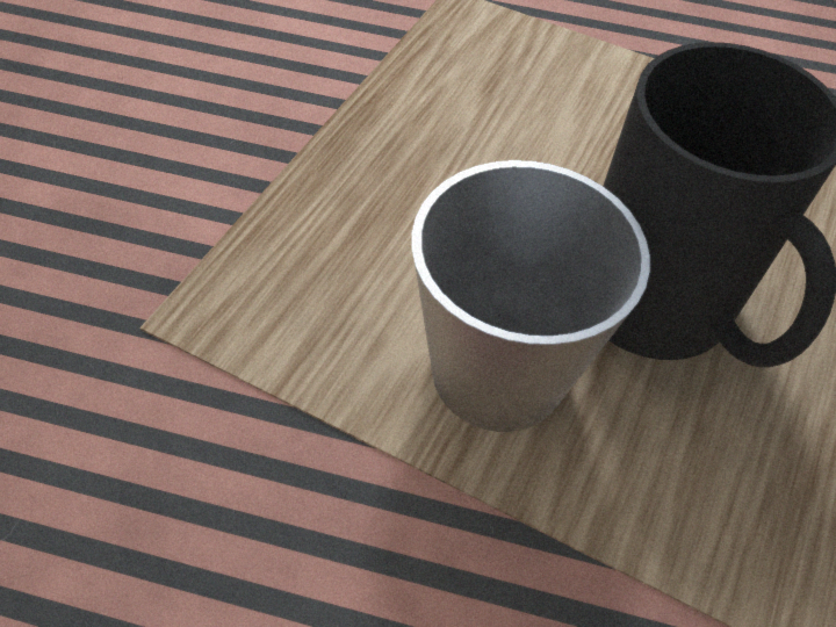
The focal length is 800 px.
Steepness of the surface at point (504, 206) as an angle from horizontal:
81°
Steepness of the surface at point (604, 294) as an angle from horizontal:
81°
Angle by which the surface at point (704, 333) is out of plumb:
0°
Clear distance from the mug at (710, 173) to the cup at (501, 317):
10 mm
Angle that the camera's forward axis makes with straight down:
36°
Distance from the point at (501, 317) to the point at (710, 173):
123 mm
